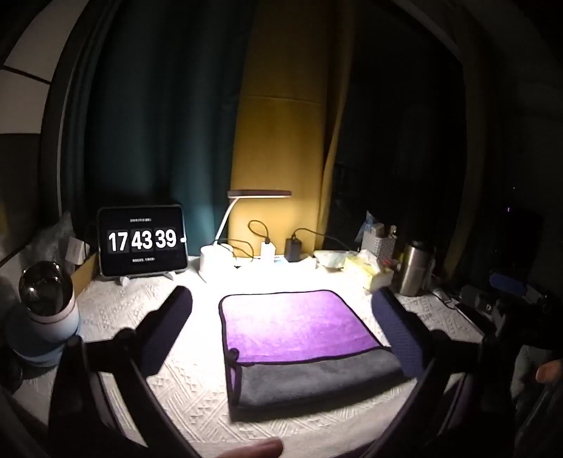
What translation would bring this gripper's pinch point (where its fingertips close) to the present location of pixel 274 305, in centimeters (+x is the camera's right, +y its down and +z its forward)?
(-1.4, 14.3, 33.9)

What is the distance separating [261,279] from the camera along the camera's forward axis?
58.5 centimetres

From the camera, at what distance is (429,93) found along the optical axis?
82.8cm

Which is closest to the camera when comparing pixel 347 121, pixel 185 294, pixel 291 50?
pixel 185 294

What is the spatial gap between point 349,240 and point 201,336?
0.63 meters

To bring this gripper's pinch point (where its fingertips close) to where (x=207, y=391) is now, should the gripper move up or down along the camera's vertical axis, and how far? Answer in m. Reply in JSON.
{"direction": "down", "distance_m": 0.205}

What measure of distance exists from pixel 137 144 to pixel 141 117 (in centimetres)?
7.6

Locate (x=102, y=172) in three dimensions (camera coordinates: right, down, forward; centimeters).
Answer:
(-49.4, -15.2, 43.3)

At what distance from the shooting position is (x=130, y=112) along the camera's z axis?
415 mm

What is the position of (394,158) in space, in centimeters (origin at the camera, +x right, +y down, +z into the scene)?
(50.0, -30.2, 81.4)

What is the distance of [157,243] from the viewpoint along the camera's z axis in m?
0.50

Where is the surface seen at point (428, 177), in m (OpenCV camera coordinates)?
(0.797, -0.267, 0.936)

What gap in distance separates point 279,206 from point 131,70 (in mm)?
609

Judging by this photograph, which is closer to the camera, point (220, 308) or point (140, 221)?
point (220, 308)

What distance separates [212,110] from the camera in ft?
1.66

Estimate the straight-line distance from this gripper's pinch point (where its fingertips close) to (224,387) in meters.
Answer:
0.25

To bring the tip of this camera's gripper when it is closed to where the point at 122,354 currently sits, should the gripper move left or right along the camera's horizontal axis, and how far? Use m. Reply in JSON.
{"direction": "left", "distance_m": 0.053}

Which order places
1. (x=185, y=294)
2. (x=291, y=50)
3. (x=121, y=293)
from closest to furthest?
(x=185, y=294) < (x=121, y=293) < (x=291, y=50)

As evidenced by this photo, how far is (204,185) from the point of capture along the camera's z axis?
0.56 metres

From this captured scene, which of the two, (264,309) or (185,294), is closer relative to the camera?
(185,294)

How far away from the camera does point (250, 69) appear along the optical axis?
47.4 centimetres

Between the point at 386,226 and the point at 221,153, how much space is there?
0.63m

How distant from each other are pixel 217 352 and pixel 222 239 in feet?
1.25

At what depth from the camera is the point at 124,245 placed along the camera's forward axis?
0.44 meters

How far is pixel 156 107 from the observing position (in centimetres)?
45.7

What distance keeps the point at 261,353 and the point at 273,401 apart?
10.6 centimetres

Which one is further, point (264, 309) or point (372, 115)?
point (372, 115)
